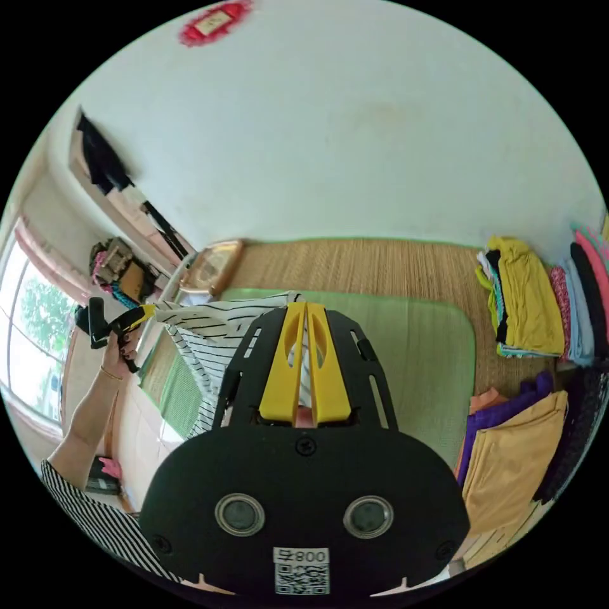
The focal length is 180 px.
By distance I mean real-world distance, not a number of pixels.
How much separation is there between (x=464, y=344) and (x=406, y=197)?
0.538m

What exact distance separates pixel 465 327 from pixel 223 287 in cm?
109.2

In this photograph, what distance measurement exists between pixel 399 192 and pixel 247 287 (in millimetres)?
780

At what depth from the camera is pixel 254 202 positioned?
2.393ft

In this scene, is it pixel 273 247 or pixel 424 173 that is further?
pixel 273 247

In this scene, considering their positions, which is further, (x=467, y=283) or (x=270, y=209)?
(x=270, y=209)

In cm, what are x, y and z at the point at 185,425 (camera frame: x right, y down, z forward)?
(-54.9, 51.7, 58.7)

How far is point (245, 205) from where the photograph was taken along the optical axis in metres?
0.752

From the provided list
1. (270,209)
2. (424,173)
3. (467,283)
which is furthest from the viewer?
(270,209)

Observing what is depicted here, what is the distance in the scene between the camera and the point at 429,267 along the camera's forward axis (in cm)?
58.5

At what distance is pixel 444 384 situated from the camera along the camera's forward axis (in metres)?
0.401

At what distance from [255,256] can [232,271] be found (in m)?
0.152

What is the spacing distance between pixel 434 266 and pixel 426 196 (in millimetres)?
265

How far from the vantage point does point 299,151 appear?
0.470m

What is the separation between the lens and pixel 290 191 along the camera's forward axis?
0.638 meters

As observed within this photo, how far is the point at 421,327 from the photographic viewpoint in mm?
503

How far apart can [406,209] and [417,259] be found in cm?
19.9

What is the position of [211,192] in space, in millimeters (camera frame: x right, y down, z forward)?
(-483, -586, 704)

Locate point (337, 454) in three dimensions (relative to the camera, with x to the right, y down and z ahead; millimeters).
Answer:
(9, 43, 43)

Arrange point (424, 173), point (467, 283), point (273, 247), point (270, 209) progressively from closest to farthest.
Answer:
point (424, 173), point (467, 283), point (270, 209), point (273, 247)

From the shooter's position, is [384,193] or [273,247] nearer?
[384,193]

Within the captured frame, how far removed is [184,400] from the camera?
653 millimetres

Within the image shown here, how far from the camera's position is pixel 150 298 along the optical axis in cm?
190.1
